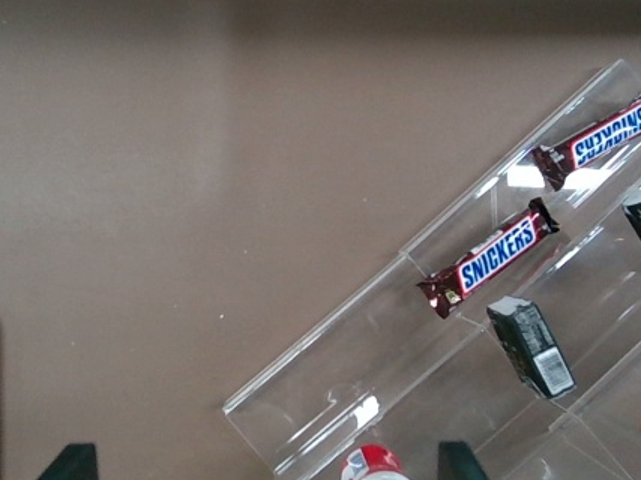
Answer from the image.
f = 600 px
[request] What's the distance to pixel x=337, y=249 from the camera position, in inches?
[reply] 23.8 in
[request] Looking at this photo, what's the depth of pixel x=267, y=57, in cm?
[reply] 60.6 cm
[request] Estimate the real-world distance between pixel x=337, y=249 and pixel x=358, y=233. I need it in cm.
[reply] 2.7 cm
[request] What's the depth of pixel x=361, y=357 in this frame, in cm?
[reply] 59.4 cm
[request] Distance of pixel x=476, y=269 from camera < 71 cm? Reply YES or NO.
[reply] YES
